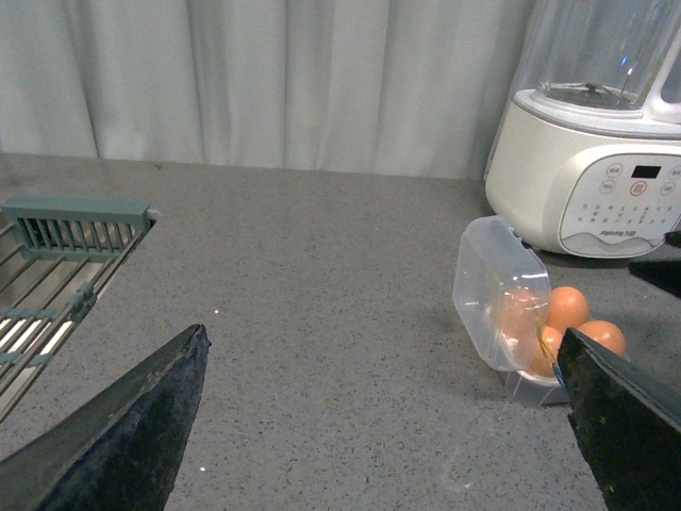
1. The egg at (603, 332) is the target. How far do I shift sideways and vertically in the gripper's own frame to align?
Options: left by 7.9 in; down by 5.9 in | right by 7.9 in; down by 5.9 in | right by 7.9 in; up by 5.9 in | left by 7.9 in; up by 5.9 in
right by 7.9 in; down by 5.9 in
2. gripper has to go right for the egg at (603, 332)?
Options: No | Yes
Yes
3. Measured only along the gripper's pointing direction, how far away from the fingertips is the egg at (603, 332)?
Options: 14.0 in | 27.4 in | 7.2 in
7.2 in
